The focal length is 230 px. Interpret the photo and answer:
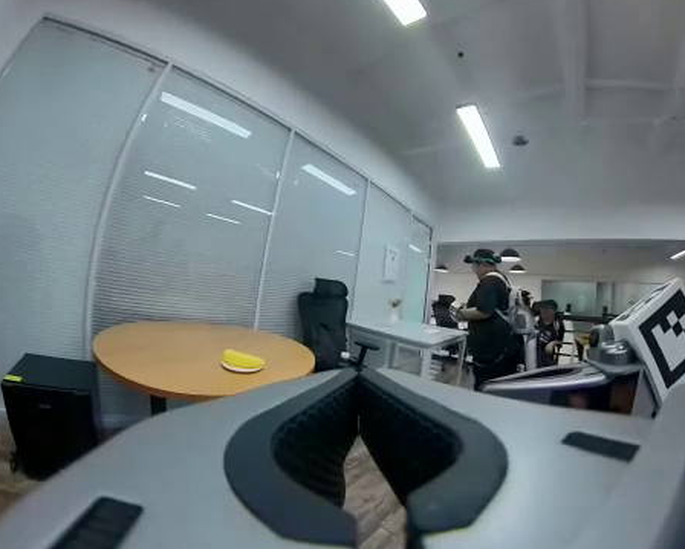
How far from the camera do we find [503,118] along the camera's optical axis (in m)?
2.21

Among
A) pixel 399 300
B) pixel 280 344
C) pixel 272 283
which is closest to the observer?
pixel 280 344

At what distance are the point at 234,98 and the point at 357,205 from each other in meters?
1.49

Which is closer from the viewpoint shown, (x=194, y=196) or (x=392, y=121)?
(x=194, y=196)

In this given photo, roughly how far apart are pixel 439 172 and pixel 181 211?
12.087 feet

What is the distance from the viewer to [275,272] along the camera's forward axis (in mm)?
1736

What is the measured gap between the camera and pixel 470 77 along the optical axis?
72.56 inches

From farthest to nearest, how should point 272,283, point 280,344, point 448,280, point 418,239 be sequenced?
point 448,280, point 418,239, point 272,283, point 280,344

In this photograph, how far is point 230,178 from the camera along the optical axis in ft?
4.70

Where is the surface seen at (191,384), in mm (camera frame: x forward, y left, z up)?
(587, 441, -326)

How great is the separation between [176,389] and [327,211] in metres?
1.81

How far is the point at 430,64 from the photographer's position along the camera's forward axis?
6.061ft

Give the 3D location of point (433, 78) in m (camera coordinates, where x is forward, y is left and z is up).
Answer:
(2.006, -1.020, 2.244)

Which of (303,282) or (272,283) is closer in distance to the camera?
(272,283)

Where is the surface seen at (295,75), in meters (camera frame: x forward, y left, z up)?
(1.678, 0.456, 1.809)

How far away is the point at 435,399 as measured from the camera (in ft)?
0.25

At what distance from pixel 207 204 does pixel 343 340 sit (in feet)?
4.61

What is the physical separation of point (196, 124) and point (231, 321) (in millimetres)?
1352

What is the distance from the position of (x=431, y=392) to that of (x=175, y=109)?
6.091 feet

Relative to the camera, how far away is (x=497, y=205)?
3.29 m

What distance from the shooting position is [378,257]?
2663mm

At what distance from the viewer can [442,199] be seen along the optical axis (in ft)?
12.86

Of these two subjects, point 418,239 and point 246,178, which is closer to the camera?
point 246,178
